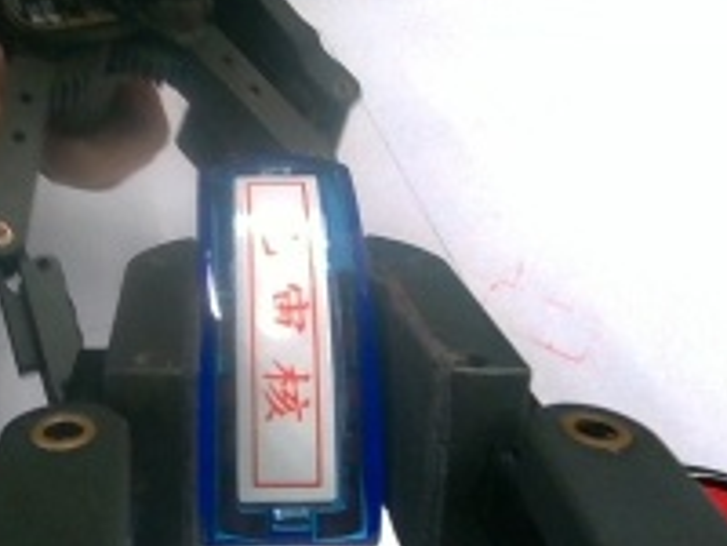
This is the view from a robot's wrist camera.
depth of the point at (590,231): 36.4 centimeters
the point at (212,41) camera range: 19.5 centimeters
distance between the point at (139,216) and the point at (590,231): 20.0 centimeters
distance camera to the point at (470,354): 7.8 centimeters
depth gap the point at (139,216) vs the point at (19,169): 19.5 centimeters
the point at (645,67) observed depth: 45.1 centimeters
